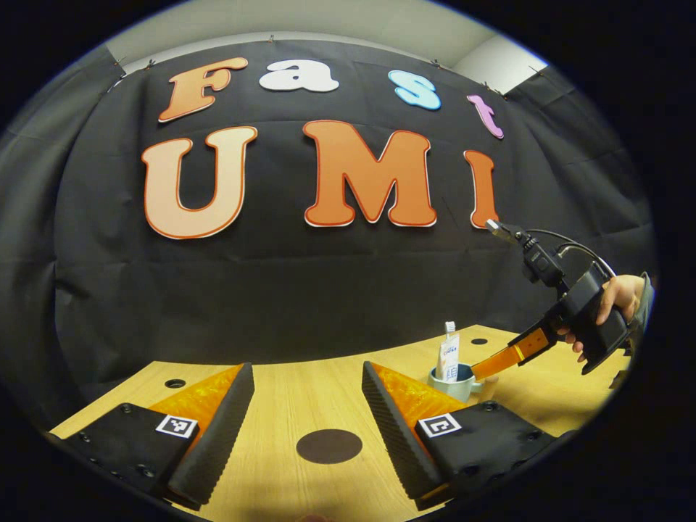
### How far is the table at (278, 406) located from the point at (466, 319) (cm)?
69.6 centimeters

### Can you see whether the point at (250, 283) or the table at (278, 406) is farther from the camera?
The point at (250, 283)

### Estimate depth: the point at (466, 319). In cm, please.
75.2 centimeters

